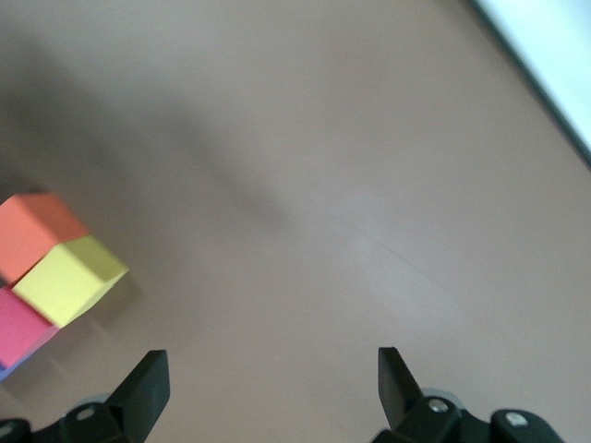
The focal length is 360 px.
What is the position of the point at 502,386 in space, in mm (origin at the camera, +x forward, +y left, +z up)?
(443, -257, -205)

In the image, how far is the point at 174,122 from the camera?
1.264 feet

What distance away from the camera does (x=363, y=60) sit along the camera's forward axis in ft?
1.261

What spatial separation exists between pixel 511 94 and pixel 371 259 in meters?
0.241

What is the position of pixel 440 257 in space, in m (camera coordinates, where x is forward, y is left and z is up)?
(0.417, -0.168, -0.041)

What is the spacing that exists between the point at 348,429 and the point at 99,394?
1.005 feet

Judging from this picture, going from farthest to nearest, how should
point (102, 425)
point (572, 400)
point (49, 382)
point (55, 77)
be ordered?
point (572, 400), point (49, 382), point (55, 77), point (102, 425)

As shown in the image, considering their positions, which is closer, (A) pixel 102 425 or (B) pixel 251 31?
(A) pixel 102 425

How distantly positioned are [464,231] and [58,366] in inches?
19.79

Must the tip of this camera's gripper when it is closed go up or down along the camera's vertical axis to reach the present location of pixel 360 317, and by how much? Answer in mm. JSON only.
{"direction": "down", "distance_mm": 53}

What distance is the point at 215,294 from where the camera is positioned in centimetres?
41.3

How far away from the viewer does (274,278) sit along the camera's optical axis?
16.25 inches

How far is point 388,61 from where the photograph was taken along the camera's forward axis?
385 millimetres

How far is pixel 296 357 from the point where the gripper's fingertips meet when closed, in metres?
0.282

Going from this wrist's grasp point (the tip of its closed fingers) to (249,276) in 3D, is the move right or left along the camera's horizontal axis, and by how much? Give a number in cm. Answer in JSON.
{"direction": "left", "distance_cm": 4.4}

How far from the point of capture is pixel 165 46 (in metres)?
0.375

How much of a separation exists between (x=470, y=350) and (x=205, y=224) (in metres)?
0.353

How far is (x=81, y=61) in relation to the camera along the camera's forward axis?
1.225 ft

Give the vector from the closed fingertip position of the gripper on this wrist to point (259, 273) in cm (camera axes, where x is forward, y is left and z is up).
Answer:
(24.8, 3.3, 0.2)

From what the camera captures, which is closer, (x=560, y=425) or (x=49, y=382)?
(x=49, y=382)

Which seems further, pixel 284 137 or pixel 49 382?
pixel 49 382

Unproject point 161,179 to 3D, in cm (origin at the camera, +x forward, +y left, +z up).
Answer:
(39.3, 15.1, 4.8)

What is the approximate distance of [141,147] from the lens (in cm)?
38.7

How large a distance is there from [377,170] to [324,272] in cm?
13.1

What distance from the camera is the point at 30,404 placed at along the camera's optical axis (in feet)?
1.384

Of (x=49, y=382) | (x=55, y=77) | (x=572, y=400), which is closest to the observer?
(x=55, y=77)
